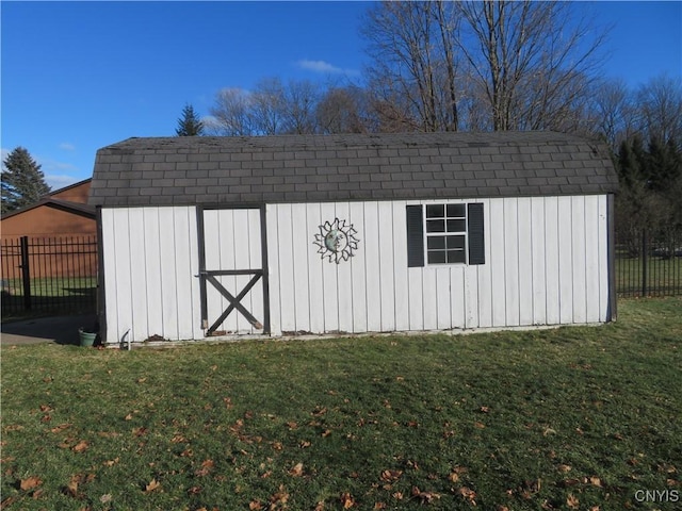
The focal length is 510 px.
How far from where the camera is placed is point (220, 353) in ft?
25.5

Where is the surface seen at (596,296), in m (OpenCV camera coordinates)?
(4.55, 0.73, 9.14)

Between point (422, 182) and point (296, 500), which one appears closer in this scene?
point (296, 500)

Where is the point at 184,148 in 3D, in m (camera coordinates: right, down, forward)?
(-2.76, -1.90, 9.07)

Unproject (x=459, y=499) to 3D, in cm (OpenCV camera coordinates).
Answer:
(78, 162, 338)

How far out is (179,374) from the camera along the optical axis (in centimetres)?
670

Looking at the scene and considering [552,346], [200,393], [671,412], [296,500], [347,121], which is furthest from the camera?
[347,121]

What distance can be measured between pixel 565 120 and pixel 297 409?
81.1 ft

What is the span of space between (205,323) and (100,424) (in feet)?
12.3

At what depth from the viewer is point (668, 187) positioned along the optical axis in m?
33.6

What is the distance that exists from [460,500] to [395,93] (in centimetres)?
2768

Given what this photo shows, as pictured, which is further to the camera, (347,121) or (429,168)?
(347,121)

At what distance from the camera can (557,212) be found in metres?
9.02

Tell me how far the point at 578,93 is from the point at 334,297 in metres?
22.2

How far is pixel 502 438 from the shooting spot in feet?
14.2

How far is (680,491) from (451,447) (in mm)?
1555

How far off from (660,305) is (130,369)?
10.8m

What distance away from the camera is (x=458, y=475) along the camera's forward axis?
3707mm

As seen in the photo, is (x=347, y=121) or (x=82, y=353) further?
(x=347, y=121)

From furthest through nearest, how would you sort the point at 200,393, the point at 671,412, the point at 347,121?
the point at 347,121
the point at 200,393
the point at 671,412

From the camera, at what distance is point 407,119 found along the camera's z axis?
1095 inches

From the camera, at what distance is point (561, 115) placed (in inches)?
992

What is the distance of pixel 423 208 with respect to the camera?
8844 millimetres
